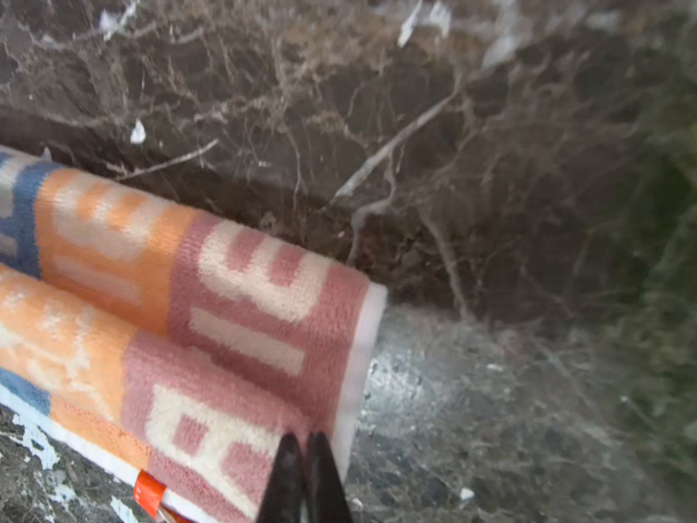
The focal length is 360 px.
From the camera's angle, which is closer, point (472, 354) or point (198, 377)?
point (198, 377)

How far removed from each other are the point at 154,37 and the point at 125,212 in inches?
2.43

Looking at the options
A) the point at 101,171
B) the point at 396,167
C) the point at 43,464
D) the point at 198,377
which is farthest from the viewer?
the point at 43,464

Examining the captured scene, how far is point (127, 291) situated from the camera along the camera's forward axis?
4.76 inches

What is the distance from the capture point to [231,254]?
0.365 feet

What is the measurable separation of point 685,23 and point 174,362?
15.4cm

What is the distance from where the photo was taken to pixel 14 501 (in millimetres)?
219

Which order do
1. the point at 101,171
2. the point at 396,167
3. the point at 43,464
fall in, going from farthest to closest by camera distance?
1. the point at 43,464
2. the point at 101,171
3. the point at 396,167

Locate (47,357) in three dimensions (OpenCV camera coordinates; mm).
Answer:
(-94, 28, 103)

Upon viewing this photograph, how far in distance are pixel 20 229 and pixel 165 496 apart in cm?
12.2

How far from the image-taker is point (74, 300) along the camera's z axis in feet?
0.340

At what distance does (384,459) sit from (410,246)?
8.2cm

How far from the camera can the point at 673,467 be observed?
12.9 cm

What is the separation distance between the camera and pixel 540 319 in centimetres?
12.4

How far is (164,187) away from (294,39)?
73 millimetres

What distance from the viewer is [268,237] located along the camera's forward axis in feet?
0.386

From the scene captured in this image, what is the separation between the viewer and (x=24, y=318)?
0.102m

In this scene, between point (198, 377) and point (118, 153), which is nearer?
point (198, 377)

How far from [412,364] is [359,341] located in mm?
38

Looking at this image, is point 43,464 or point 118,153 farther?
point 43,464

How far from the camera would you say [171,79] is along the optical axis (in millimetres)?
125

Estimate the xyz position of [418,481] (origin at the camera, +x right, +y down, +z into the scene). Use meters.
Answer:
(0.026, 0.079, 0.149)

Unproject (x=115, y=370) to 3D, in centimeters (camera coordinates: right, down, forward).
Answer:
(-6.8, 3.0, 9.9)
